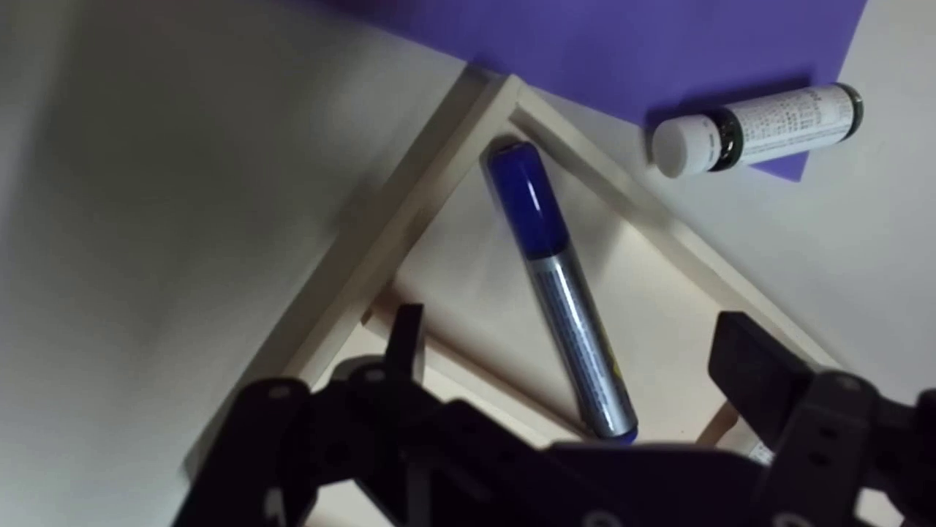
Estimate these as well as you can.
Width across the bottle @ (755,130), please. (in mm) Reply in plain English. Width-wise, the bottle @ (755,130) comes in at 23 millimetres.
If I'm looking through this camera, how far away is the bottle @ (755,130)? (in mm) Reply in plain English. The camera is separated from the bottle @ (755,130) by 193 millimetres.
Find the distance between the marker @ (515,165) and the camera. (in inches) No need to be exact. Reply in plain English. The marker @ (515,165) sits 7 inches from the camera.
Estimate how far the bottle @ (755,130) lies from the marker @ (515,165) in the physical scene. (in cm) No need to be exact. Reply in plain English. Between the marker @ (515,165) and the bottle @ (755,130), the distance is 9 centimetres.
